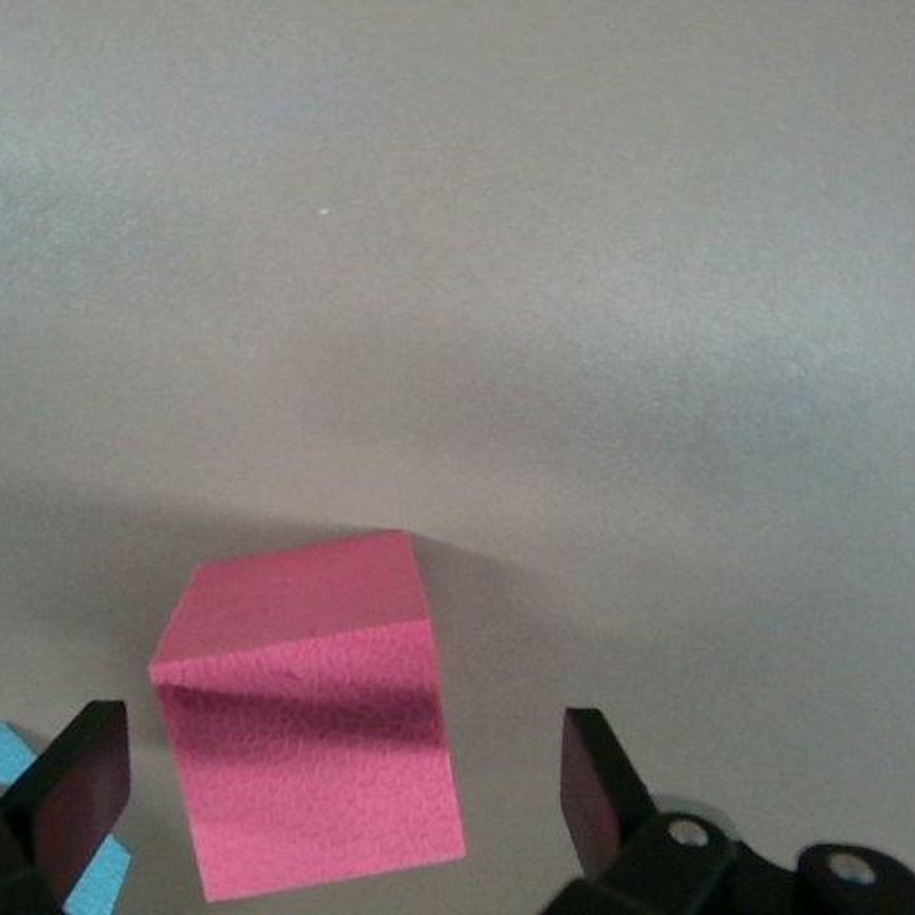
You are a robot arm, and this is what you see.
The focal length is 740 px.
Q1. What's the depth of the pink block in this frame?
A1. Roughly 0.16 m from the viewpoint.

